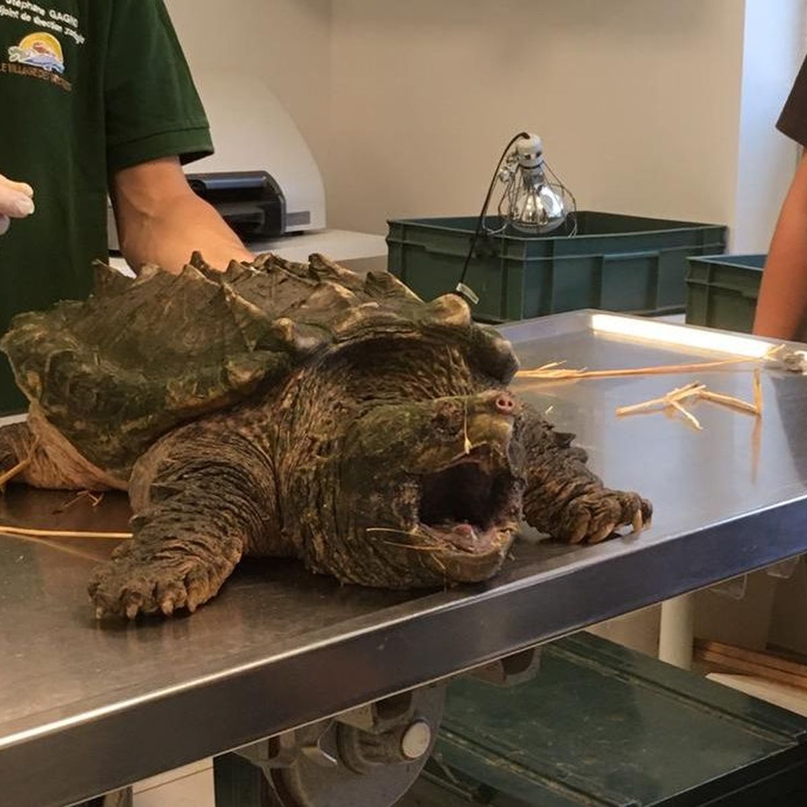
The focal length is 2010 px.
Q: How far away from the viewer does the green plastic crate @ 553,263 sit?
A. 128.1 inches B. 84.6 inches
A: A
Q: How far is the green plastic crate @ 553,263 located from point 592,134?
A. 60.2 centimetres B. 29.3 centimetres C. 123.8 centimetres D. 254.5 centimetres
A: A
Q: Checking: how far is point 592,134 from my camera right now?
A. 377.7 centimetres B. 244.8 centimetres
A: A
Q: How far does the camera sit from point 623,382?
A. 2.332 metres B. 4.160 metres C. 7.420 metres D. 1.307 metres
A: A
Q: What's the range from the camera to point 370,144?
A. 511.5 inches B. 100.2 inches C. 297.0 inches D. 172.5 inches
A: D
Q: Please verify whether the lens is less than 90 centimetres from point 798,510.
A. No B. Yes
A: A
